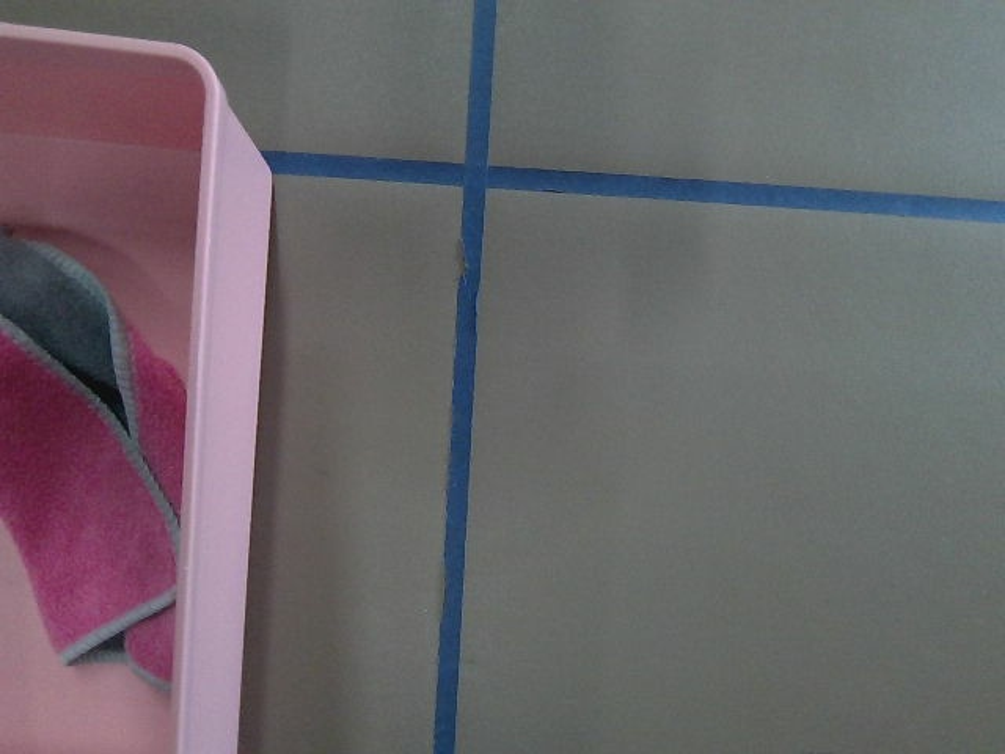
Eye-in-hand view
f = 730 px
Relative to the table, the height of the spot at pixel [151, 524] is 1.8 centimeters.
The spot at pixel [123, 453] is 2.0 centimeters above the table.
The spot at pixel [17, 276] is 2.8 centimeters above the table.
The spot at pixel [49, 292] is 2.9 centimeters above the table.
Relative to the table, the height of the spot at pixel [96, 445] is 2.0 centimeters.
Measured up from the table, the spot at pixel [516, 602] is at 0.0 centimeters.
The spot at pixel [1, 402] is 2.8 centimeters above the table.
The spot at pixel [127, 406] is 2.8 centimeters above the table.
